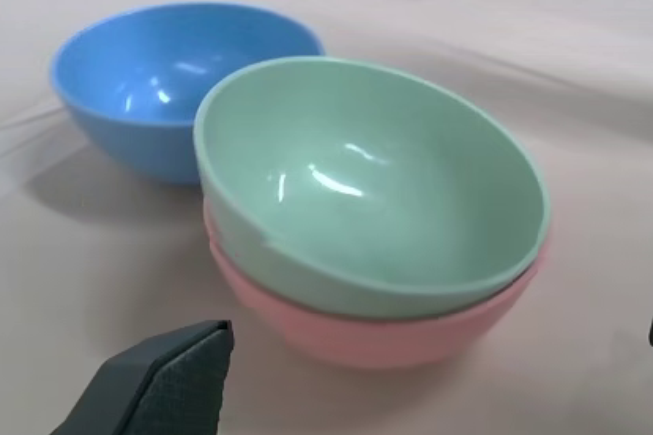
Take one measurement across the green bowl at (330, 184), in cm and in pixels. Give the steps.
True size: about 12.3 cm
Edges: (197, 158), (547, 228)
Size in the image = sqrt((547 - 197)^2 + (228 - 158)^2) = 357 px
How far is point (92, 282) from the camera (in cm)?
26.8
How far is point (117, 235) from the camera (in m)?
0.29
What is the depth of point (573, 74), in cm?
43.1
